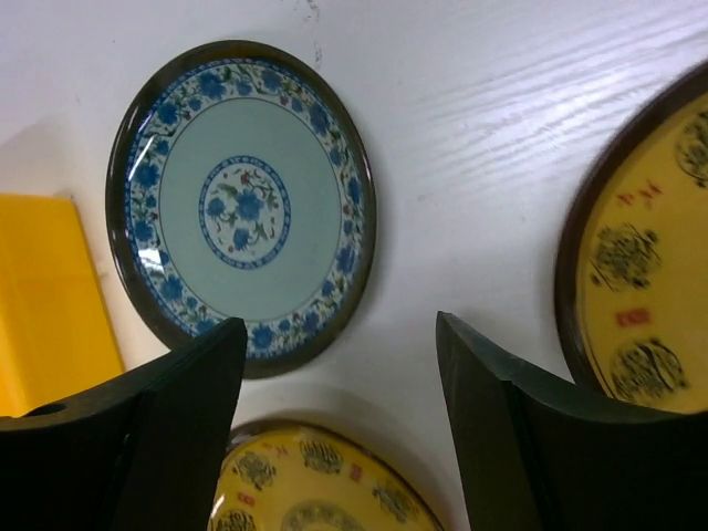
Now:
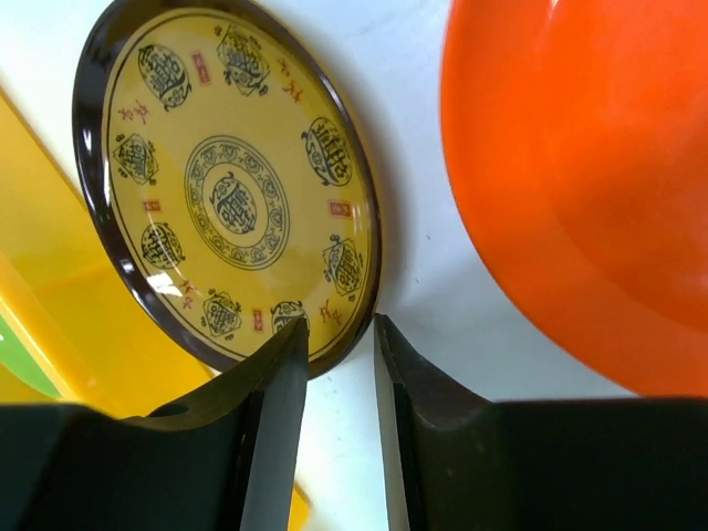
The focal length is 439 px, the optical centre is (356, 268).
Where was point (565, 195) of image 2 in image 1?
out of view
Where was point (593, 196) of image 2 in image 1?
out of view
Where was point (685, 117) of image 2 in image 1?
out of view
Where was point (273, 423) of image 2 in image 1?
on the gripper
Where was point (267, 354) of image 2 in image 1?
on the gripper
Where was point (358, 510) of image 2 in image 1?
out of view
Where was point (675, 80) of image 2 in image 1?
out of view
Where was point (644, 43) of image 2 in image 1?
out of view
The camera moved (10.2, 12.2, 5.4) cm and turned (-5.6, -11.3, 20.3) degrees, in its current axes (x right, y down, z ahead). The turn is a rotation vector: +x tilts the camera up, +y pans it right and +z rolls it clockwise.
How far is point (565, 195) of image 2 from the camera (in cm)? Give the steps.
In image 1: out of view, so can't triangulate
Estimated depth ≈ 10.9 cm
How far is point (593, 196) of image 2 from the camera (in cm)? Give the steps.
In image 1: out of view, so can't triangulate
Estimated depth ≈ 10.6 cm
